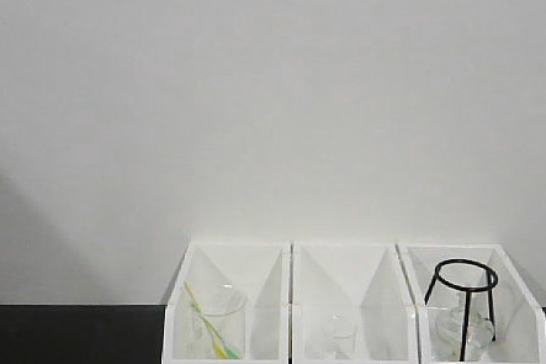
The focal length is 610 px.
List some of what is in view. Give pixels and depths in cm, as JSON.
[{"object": "small clear glass beaker", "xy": [337, 338], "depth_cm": 86.7}]
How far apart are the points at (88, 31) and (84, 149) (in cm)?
16.3
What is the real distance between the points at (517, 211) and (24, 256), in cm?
75.5
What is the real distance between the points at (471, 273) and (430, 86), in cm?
28.9
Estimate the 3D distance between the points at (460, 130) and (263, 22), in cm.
30.8
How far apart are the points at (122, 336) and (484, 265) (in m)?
0.554
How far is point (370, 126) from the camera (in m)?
0.846
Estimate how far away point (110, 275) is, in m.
0.943
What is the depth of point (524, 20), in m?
0.791
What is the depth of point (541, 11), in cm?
78.6
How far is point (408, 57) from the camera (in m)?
0.810
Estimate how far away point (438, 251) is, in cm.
90.9
